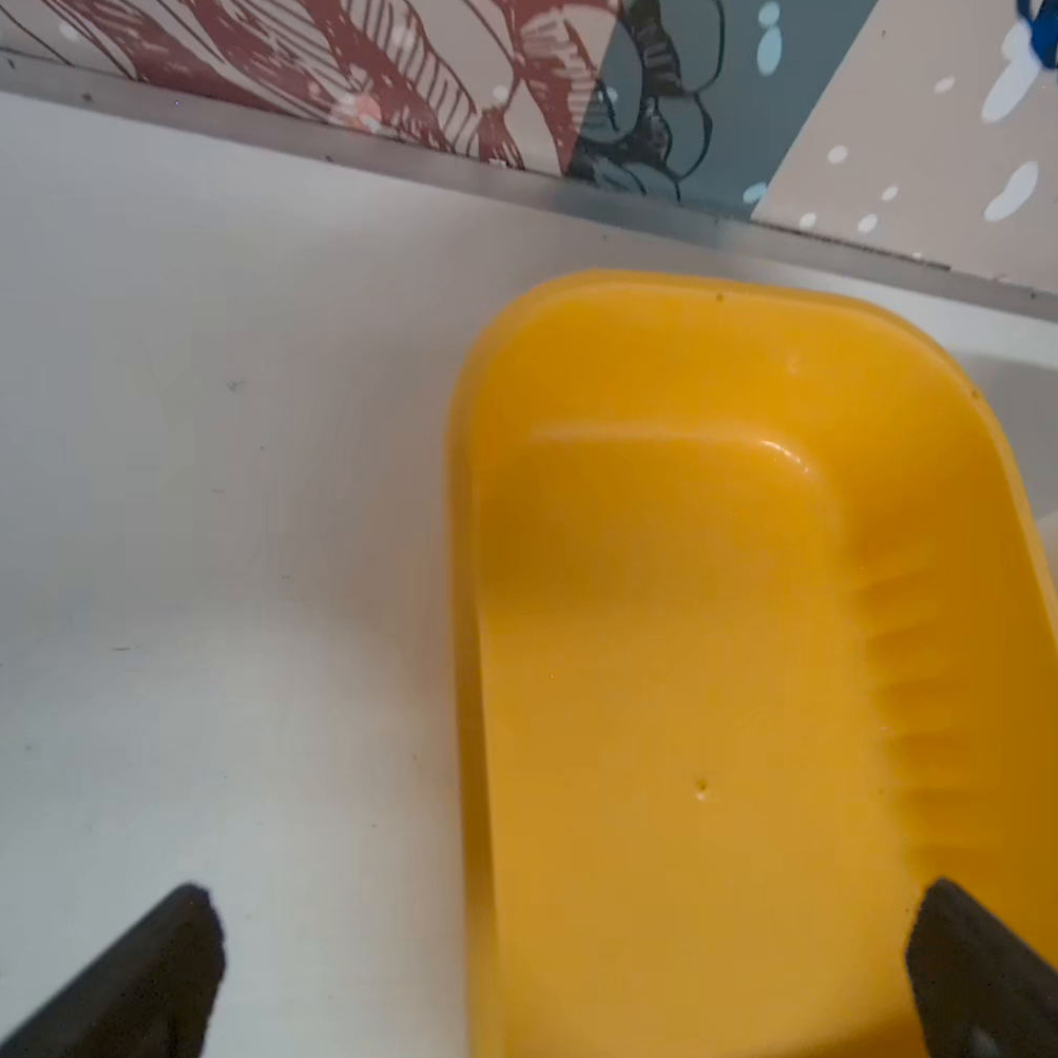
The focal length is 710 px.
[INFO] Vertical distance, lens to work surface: 204 mm.
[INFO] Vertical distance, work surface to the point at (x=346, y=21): 17 mm.
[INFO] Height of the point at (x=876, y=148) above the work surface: 24 mm.
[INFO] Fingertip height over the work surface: 103 mm.
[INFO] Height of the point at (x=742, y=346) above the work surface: 41 mm.
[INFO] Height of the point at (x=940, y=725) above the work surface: 26 mm.
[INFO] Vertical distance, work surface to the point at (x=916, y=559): 31 mm.
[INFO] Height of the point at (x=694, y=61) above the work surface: 35 mm.
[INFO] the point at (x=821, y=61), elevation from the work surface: 48 mm.
